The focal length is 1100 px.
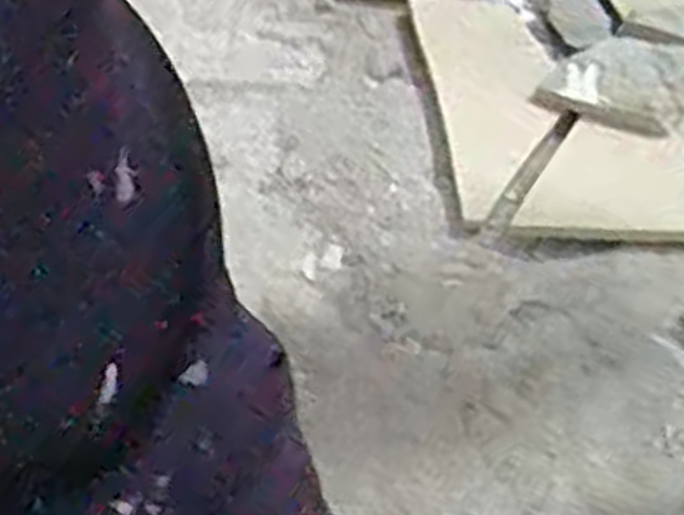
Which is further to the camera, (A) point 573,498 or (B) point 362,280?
(B) point 362,280

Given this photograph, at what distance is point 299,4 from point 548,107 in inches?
6.59

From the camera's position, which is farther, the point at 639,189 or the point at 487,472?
the point at 639,189

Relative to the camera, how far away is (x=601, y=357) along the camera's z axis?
1.714 ft

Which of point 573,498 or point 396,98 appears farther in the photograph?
point 396,98

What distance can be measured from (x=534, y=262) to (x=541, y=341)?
0.04m

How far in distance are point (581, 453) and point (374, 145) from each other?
0.645ft

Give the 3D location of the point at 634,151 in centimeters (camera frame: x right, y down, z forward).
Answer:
(15.2, -5.5, 56.8)

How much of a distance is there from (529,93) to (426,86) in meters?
0.06

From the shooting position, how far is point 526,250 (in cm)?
55.2

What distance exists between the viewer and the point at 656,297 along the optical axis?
539 mm

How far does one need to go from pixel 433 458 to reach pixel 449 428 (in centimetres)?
1.6

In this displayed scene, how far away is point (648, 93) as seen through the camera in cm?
58.1

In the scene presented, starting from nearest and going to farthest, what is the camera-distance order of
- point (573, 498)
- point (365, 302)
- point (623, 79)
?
point (573, 498)
point (365, 302)
point (623, 79)

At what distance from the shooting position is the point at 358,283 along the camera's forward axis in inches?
21.17

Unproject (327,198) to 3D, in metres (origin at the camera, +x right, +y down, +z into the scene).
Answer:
(-0.008, -0.030, 0.564)

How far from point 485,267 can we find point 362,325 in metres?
0.07

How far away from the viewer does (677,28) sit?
0.61 meters

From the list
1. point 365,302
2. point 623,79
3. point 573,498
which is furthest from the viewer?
point 623,79

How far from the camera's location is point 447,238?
0.56 metres

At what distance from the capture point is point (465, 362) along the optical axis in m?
0.52

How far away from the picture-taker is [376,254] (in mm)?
546

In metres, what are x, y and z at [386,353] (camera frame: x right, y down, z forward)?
(0.021, 0.045, 0.518)
